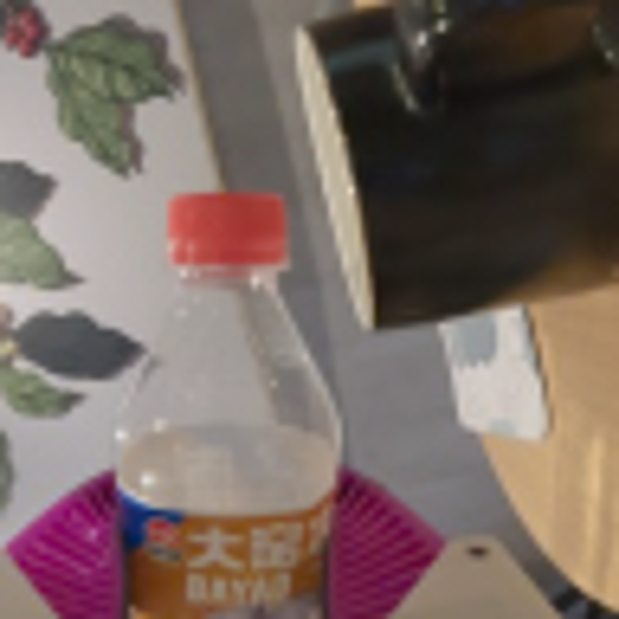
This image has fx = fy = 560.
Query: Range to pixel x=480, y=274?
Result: 12.0 cm
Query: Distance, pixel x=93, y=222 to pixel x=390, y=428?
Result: 89.5 cm
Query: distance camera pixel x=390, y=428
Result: 143.1 cm
